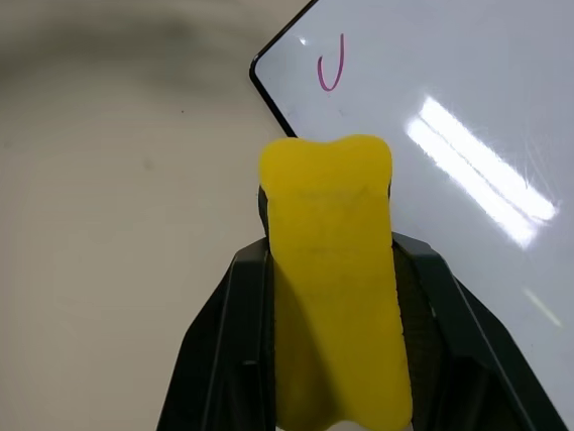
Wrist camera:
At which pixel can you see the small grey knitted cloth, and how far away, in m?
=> I don't see the small grey knitted cloth anywhere in the frame.
Checking: how far is the spot at (x=395, y=389) from my camera right now?
=> 0.075 m
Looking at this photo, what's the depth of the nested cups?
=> I can't find the nested cups in this picture.
Compute the norm of the vector from the eraser at (x=333, y=277) to the spot at (x=317, y=239).
=> 0.008 m
